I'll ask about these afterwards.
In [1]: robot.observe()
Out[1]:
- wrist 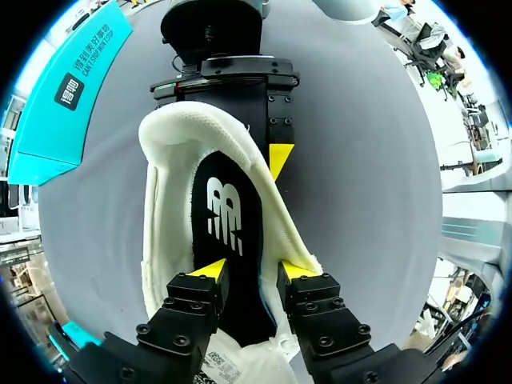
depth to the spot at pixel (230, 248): 12.7 cm
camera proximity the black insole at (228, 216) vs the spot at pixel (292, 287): The spot at pixel (292, 287)
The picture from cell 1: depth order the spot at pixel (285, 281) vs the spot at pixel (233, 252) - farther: The spot at pixel (233, 252)
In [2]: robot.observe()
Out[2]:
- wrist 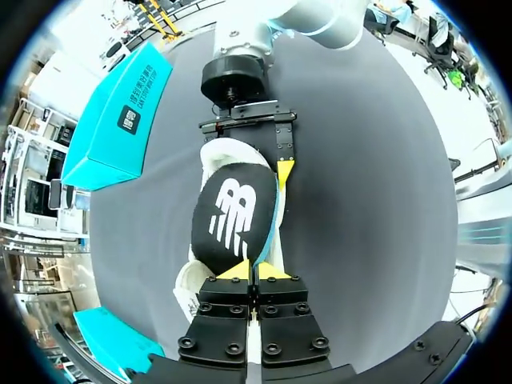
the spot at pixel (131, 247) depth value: 28.1 cm
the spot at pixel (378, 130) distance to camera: 21.0 cm
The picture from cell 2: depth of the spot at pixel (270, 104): 18.8 cm
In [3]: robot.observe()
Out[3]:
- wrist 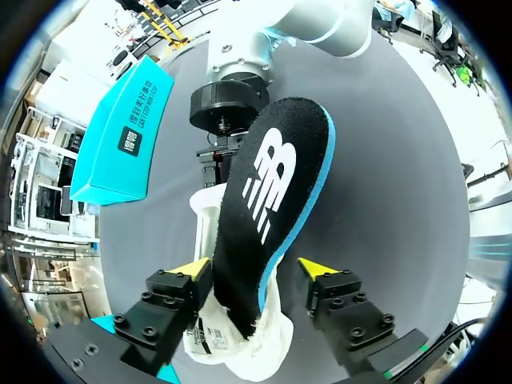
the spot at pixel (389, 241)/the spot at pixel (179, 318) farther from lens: The spot at pixel (389, 241)
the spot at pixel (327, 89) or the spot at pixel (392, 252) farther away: The spot at pixel (327, 89)
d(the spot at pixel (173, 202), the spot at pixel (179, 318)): 25.7 cm
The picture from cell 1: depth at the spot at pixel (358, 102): 17.4 cm
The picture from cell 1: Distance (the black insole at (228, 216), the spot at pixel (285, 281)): 6.2 cm
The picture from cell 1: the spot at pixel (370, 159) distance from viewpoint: 17.2 cm
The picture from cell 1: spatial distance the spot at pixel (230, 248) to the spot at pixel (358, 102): 23.8 cm
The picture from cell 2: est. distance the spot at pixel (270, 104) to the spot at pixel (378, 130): 18.8 cm
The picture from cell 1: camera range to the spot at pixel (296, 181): 16.7 cm
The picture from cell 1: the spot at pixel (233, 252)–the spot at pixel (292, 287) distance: 6.1 cm
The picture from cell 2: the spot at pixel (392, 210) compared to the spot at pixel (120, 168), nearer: The spot at pixel (392, 210)
